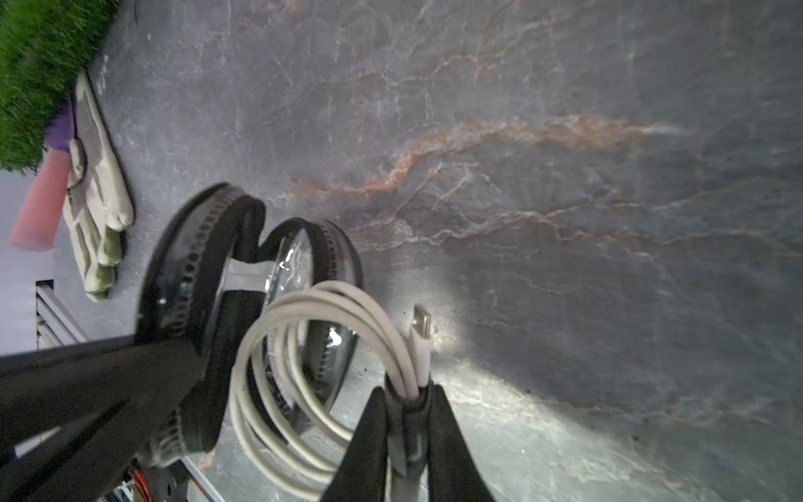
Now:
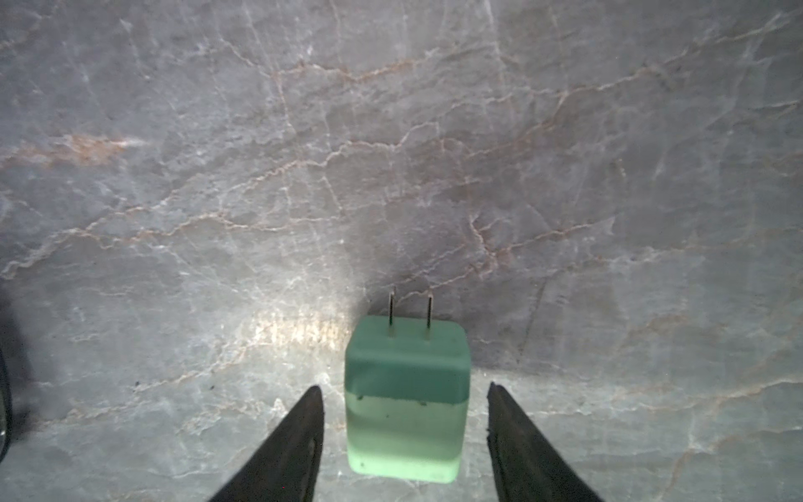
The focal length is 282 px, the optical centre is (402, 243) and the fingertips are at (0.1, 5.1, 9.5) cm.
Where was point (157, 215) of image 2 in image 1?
[657, 217]
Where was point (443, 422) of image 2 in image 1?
out of view
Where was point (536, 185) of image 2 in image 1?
out of view
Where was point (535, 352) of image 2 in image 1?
out of view
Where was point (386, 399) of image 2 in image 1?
out of view
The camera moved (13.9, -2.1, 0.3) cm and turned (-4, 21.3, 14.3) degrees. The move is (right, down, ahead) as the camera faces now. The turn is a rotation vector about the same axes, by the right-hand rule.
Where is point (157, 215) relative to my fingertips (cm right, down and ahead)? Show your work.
In image 1: (657, 217)
Lens distortion: small
With the camera's turn undone = (657, 217) rotated by (4, -21.3, -14.3) degrees = (499, 165)
Disparity in x = 499 - 157 = 342 px
Pixels from centre = 499 - 402 = 97 px
Depth = (focal length * move right - pixels from centre * move ahead) / disparity = (282 * 13.9 - 97 * 0.3) / 342 = (3919.8 - 29.1) / 342 = 3890.7 / 342 = 11.4 cm
Right of the camera = (x - centre x) * depth / focal length = (157 - 402) * 11.4 / 282 = -9.9 cm
Down from the camera = (y - centre y) * depth / focal length = (215 - 243) * 11.4 / 282 = -1.1 cm
Offset = (right, down, depth) - fingertips = (-9.9, -1.1, 11.4) - (0.1, 5.1, 9.5) = (-10.0, -6.2, 1.9) cm
If I closed now, would that point be between the fingertips? no
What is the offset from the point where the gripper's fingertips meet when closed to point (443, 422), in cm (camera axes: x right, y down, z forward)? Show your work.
In image 1: out of view, so can't triangulate
Depth by eye ≈ 9.5 cm
Right of the camera ≈ 1.4 cm
Down from the camera ≈ 5.7 cm
Offset = (right, down, depth) - fingertips = (1.4, 5.7, 9.5) - (0.1, 5.1, 9.5) = (1.3, 0.6, 0.0) cm
If I closed now, would that point be between the fingertips? yes
